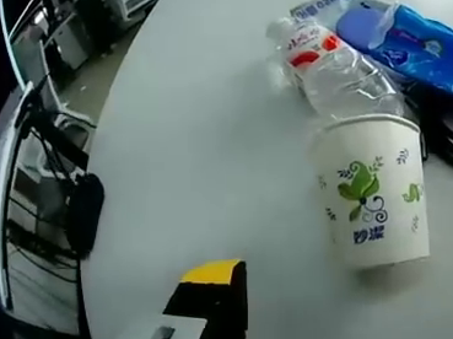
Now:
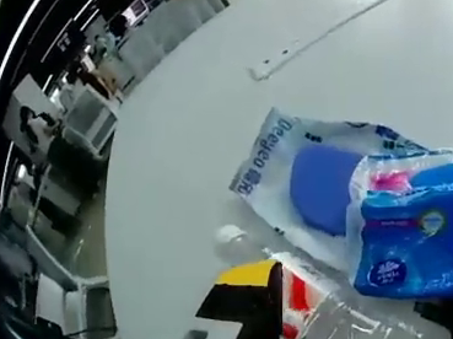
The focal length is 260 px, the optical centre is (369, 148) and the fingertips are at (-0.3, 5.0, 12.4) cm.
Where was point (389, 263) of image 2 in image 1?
[398, 52]
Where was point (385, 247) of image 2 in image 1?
[398, 46]
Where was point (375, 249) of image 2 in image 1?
[390, 44]
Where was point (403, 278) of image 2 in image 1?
[403, 61]
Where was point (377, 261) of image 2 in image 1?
[390, 48]
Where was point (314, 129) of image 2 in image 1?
[368, 2]
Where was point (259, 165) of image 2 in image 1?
[319, 6]
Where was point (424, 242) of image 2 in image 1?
[424, 54]
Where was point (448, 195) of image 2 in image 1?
[447, 36]
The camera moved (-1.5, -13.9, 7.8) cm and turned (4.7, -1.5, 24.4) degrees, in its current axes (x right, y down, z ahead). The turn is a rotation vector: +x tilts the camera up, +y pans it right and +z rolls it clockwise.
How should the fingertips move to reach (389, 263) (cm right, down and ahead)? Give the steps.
In image 1: (398, 52)
Lens distortion: too large to triangulate
Depth by eye ≈ 14.4 cm
Right of the camera ≈ 1.2 cm
Down from the camera ≈ 6.9 cm
Offset = (right, down, depth) - fingertips = (1.2, 6.9, 14.4) - (-0.3, 5.0, 12.4) = (1.5, 1.9, 2.0) cm
Between the fingers? no
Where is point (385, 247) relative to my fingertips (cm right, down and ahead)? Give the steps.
In image 1: (398, 46)
Lens distortion: too large to triangulate
Depth by eye ≈ 15.1 cm
Right of the camera ≈ 1.0 cm
Down from the camera ≈ 6.1 cm
Offset = (right, down, depth) - fingertips = (1.0, 6.1, 15.1) - (-0.3, 5.0, 12.4) = (1.3, 1.1, 2.7) cm
Between the fingers? no
